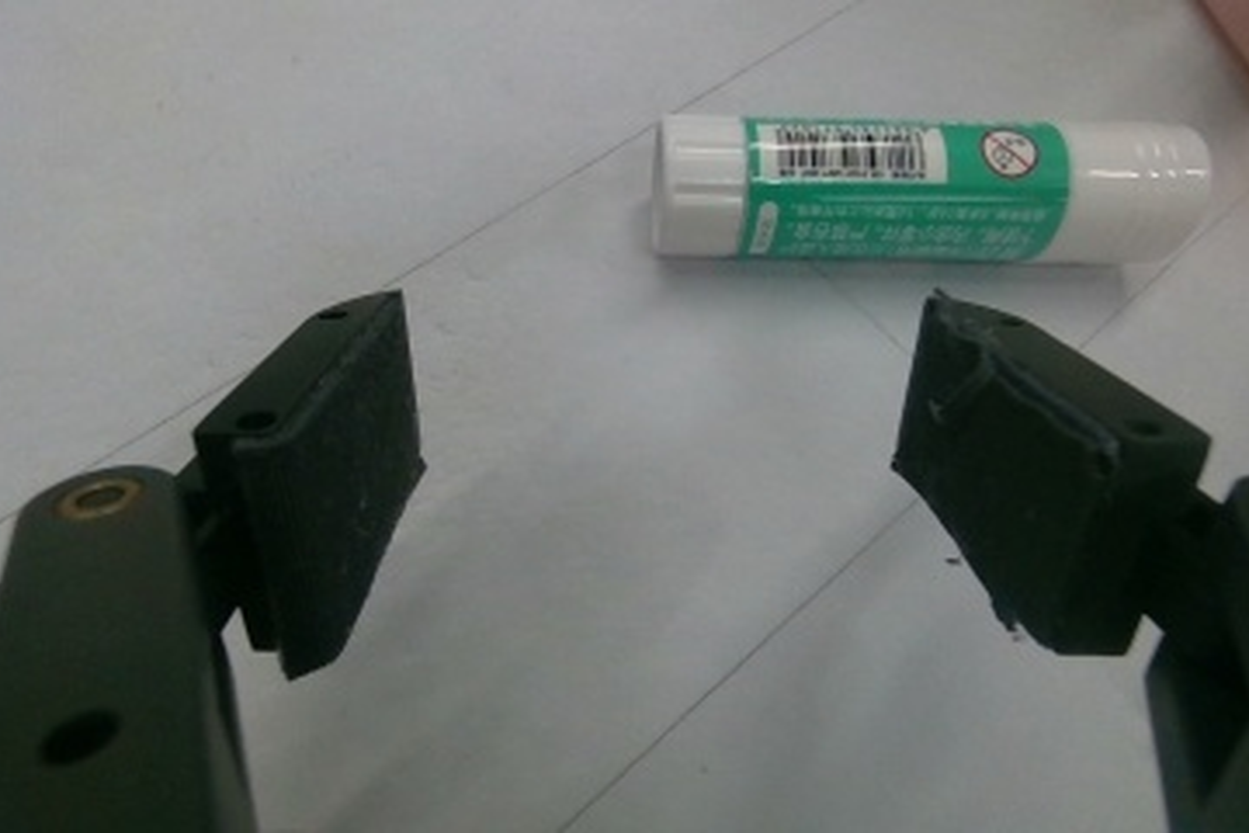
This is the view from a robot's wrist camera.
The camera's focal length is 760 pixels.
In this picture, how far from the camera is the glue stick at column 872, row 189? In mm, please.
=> 129 mm or so.
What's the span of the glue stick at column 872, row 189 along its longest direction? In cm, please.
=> around 9.7 cm
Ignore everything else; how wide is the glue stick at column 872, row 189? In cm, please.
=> It measures about 2.3 cm.
